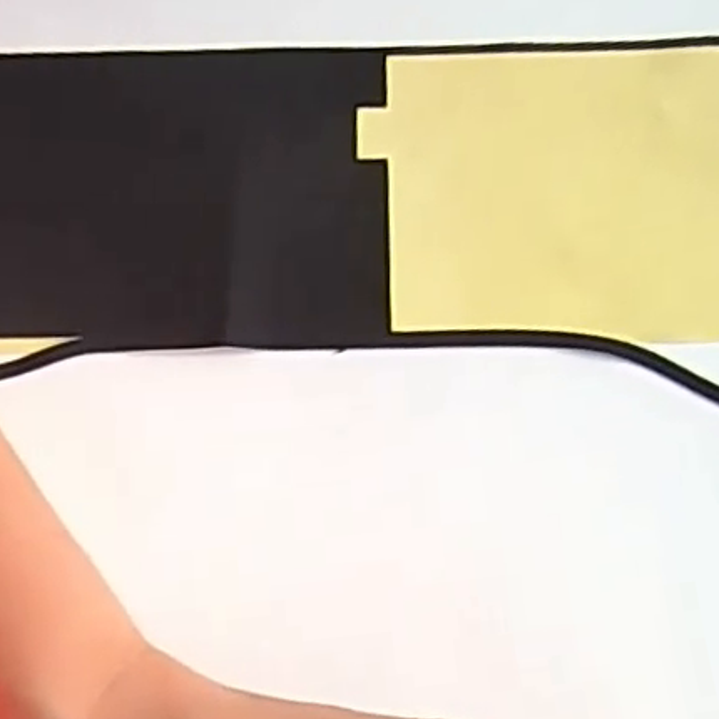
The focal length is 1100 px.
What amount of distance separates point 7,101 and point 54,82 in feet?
0.055

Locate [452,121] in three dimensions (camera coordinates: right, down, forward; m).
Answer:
(0.030, -0.078, 0.359)

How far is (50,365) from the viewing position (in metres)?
0.328

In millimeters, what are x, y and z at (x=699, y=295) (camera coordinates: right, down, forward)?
(103, -19, 330)

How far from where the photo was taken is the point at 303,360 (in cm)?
32.8

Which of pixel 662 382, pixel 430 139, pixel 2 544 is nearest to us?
pixel 2 544

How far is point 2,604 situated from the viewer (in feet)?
0.760

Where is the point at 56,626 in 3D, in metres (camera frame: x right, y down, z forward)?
(-0.064, 0.056, 0.231)

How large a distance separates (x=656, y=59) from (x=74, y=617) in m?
0.260

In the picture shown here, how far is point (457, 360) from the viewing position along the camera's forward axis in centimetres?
32.8

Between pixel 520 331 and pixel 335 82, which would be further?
pixel 335 82

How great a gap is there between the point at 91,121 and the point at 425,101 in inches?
4.44

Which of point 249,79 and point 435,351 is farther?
point 249,79

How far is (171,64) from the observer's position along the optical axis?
37.2 cm

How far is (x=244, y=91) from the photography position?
0.371 metres

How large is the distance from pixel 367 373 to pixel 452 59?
0.115 m

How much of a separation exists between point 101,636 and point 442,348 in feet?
0.457

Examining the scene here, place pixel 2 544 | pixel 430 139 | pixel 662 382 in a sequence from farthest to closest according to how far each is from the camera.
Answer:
pixel 430 139 > pixel 662 382 > pixel 2 544

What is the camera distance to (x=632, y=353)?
12.84 inches

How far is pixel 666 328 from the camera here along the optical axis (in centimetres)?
32.8

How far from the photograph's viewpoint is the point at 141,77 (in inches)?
14.68

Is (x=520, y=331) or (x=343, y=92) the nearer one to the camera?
(x=520, y=331)

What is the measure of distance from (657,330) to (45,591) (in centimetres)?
19.1
